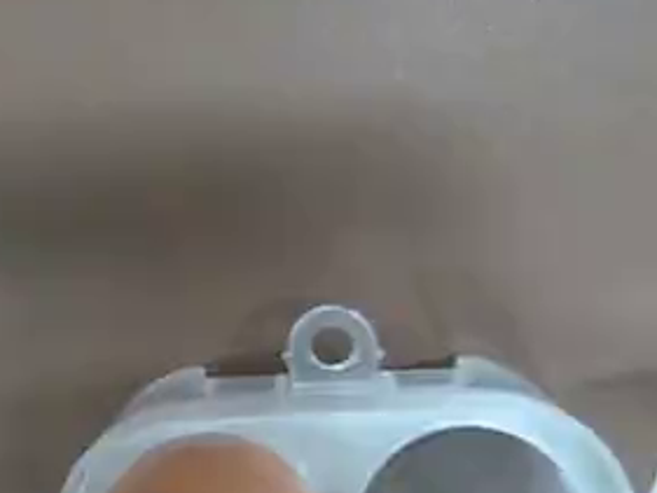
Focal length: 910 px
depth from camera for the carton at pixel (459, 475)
around 16.7 cm
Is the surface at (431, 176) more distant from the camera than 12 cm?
yes
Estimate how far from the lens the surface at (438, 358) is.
around 18.4 cm
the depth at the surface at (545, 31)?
around 17.6 cm
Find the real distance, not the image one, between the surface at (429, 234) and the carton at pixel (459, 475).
around 4.6 cm
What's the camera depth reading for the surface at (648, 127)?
around 17.9 cm
